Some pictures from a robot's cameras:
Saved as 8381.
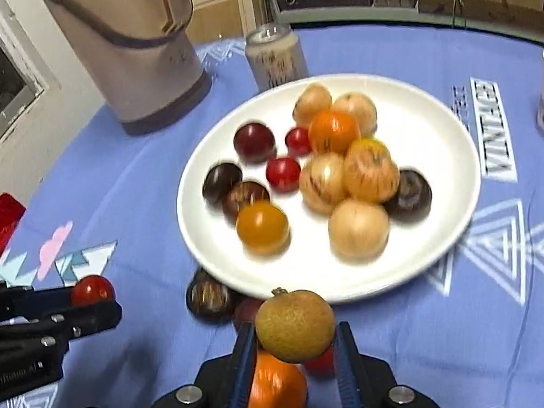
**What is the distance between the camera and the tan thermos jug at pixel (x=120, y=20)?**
The tan thermos jug at pixel (x=120, y=20) lies at roughly 11.1 in from the camera.

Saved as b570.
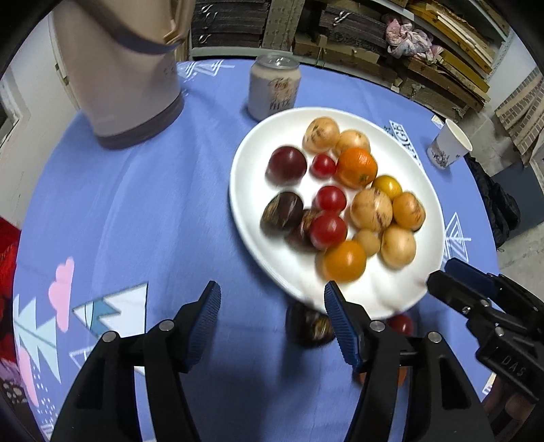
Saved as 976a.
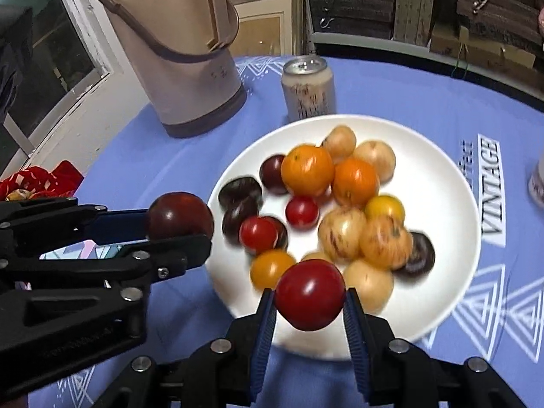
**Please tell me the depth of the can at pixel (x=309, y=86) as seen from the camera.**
In camera coordinates, the can at pixel (x=309, y=86) has a depth of 10.7 in.

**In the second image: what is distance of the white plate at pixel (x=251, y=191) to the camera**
The camera's distance to the white plate at pixel (x=251, y=191) comes out to 7.8 in.

